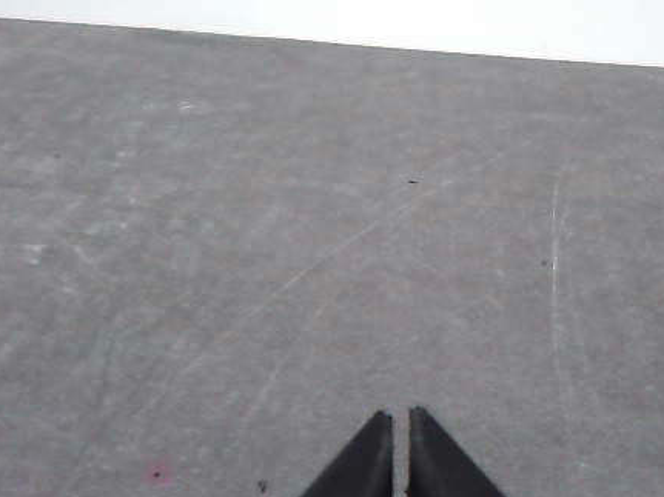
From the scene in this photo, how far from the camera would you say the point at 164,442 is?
0.267 metres

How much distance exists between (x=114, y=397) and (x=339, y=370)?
9.1 centimetres

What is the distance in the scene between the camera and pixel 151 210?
0.413 meters

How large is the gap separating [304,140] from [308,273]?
0.550 feet

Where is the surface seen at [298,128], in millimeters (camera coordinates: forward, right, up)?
(523, -25, 89)

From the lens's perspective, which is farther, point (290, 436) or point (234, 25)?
point (234, 25)

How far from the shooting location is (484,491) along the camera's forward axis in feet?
0.299

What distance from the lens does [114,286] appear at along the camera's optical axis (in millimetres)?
350

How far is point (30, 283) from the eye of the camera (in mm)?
350

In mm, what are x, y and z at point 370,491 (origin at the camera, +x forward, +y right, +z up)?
(92, 5, -33)

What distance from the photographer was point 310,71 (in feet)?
2.071

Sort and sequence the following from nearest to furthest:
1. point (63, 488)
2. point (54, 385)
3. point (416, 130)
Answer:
point (63, 488) → point (54, 385) → point (416, 130)

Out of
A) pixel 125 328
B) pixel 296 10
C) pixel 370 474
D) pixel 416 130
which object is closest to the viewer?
pixel 370 474

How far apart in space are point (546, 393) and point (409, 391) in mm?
60

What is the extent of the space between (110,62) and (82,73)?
0.110ft

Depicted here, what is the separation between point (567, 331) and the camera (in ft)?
1.073

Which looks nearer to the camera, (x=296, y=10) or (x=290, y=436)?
(x=290, y=436)

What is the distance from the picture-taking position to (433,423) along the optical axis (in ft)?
0.384

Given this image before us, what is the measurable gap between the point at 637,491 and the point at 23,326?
0.265 m

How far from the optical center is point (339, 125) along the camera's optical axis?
1.746ft

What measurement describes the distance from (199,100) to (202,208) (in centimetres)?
17.3

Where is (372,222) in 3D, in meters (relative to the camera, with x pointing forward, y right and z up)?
(0.410, 0.024, 0.015)

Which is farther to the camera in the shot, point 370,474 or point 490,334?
point 490,334
